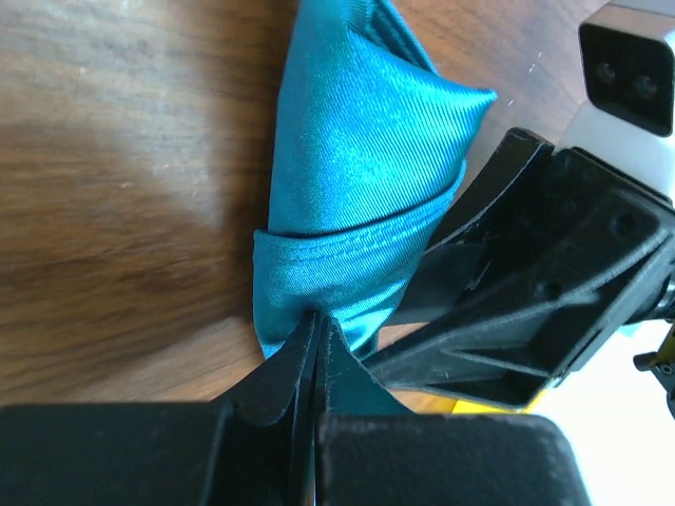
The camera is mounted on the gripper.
Compared with point 226,166, point 590,328 is farther from the lens by 43mm.
Compared with point 419,136, point 237,314 is farther from the lens by 35mm.
Compared with point 421,56, point 426,335 is farther from the lens by 50mm.
The camera is separated from point 403,224 by 127mm.
The distance from point 590,328 to point 403,224 is 88mm.
